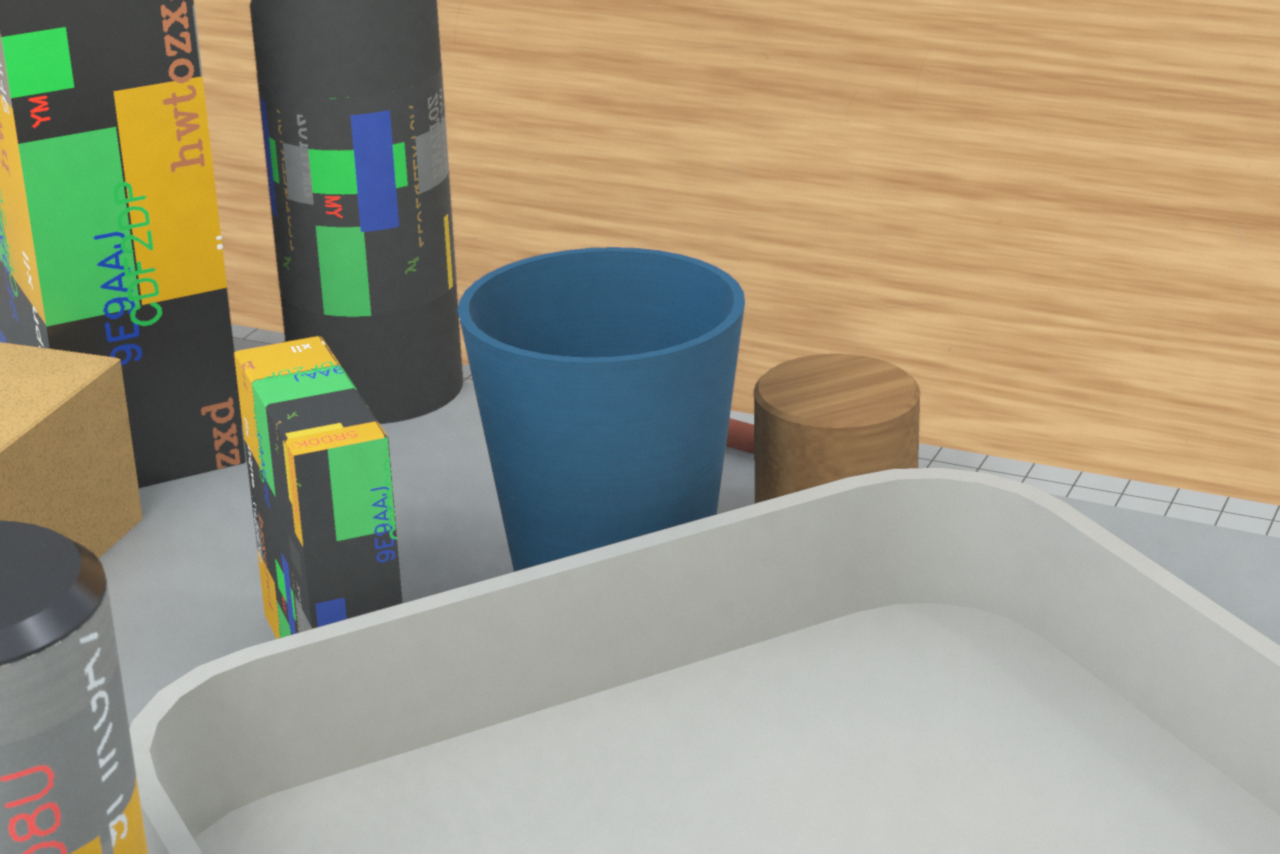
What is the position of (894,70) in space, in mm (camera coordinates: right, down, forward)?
(119, -167, 1103)

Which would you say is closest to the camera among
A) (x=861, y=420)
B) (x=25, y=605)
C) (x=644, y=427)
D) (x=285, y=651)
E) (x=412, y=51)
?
(x=25, y=605)

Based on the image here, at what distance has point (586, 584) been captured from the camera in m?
0.62

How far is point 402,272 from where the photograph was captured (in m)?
0.77

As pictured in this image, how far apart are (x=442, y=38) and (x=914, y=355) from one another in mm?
290

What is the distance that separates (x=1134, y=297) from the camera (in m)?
1.10

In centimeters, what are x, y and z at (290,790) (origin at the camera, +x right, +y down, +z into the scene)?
(-8.9, 9.2, 59.8)

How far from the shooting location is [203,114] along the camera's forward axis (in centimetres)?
71.4

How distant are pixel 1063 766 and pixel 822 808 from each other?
6.4cm

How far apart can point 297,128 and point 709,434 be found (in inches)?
7.49

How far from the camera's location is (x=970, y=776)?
59.5cm

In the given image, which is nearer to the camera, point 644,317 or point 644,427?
point 644,427

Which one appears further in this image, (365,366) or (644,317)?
(365,366)

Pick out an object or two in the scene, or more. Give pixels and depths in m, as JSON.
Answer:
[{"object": "box", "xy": [316, 488], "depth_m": 0.593}]

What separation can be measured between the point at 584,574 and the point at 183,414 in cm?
19.2

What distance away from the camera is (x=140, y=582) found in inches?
27.59

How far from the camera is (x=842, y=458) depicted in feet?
2.22

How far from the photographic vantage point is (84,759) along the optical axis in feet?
1.44
